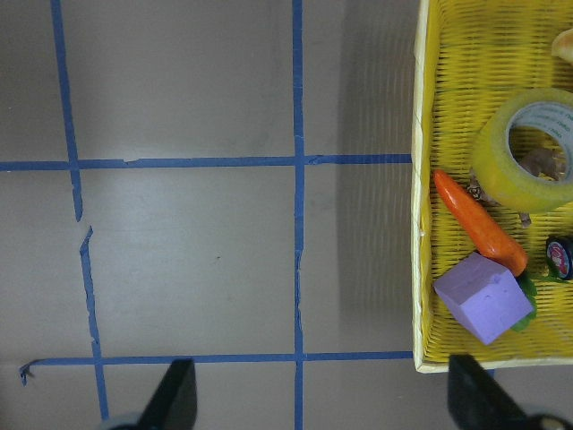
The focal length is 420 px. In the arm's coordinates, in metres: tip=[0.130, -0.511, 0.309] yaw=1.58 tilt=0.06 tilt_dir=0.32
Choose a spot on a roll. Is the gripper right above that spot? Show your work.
Roll: at (543, 109)
Spot straight below the gripper: (295, 223)
Error right in the image ≈ 0.237 m
Error up in the image ≈ 0.114 m
Image right, in the arm's axes = (cos(yaw), sin(yaw)) = (cos(1.58), sin(1.58)) = (-0.009, 1.000)
Image up, in the arm's axes = (-sin(yaw), cos(yaw)) = (-1.000, -0.009)
Move = error right × image right + error up × image up = 0.237 × (-0.009, 1.000) + 0.114 × (-1.000, -0.009) = (-0.116, 0.236) m
Goal = tip + move = (0.130, -0.511) + (-0.116, 0.236) = (0.014, -0.275) m
Length of the move = √((-0.116)² + 0.236²) = 0.263 m
Lined up (within 0.02 m)? 0.263 ≥ 0.02, so no
